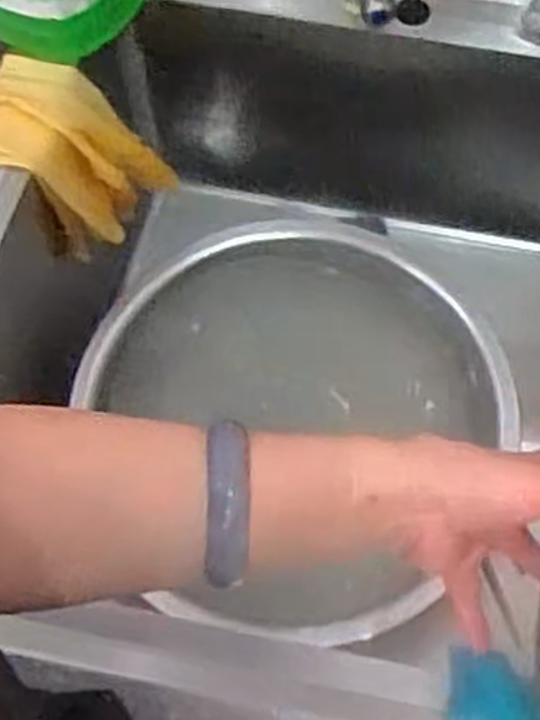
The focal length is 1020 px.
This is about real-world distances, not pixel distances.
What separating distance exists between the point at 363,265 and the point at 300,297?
0.070m

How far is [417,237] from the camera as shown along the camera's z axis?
1109mm

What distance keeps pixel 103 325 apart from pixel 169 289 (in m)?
0.081

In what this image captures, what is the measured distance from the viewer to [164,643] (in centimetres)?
65.3

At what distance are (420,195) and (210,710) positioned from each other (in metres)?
0.638

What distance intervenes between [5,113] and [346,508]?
0.502 m

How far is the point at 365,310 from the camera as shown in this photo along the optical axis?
3.301 ft

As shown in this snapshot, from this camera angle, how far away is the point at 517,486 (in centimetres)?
47.2

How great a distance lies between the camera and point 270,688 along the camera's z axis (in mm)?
636

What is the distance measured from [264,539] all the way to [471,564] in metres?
0.117

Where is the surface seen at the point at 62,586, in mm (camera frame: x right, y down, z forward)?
(-87, 93, 458)

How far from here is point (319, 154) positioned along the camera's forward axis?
3.670ft

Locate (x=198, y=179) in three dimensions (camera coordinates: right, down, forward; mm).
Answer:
(-82, -207, 1153)

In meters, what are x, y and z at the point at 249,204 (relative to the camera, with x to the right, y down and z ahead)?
(-0.023, -0.172, 1.111)

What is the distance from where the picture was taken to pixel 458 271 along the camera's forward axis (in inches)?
43.89

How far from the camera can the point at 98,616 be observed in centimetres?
66.7

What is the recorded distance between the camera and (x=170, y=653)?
0.647 m
